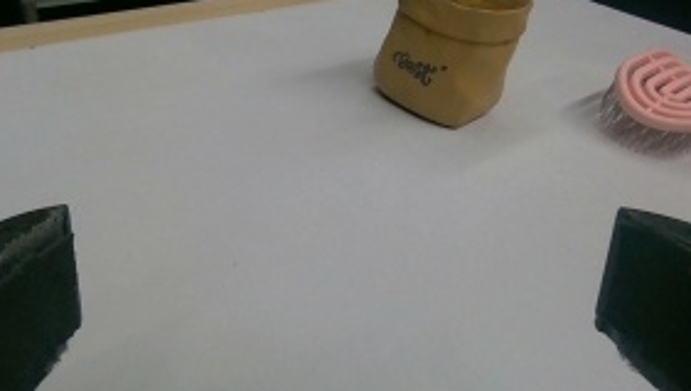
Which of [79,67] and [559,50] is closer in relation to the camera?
[79,67]

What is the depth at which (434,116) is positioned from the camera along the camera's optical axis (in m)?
0.347

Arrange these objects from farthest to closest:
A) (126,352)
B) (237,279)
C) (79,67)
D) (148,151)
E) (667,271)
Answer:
(79,67) → (148,151) → (237,279) → (126,352) → (667,271)

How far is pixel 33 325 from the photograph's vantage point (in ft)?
0.222

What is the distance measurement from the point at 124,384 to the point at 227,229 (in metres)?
0.087

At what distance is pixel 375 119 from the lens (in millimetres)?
348

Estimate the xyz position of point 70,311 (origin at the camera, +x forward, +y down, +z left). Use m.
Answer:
(0.077, 0.018, 0.042)

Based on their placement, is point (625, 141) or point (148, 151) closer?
point (148, 151)

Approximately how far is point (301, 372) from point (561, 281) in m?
0.134

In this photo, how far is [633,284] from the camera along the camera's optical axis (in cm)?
8.4

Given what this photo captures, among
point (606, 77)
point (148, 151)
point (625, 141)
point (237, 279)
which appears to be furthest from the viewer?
point (606, 77)

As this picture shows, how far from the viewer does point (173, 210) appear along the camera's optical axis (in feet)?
0.815

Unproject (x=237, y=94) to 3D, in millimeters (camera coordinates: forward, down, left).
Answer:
(344, -66, 71)

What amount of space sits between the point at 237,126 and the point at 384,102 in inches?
4.24

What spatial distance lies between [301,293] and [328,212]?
56 millimetres

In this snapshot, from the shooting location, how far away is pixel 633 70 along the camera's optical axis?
15.27 inches

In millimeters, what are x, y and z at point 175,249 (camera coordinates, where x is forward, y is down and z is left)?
(229, 24, 75)

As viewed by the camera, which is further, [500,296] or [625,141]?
[625,141]

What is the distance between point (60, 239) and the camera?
7.5cm

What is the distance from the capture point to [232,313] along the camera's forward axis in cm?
20.7

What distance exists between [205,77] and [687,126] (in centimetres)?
30.9

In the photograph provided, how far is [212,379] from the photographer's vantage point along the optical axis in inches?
7.23

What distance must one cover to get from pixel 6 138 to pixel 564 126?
35.1cm
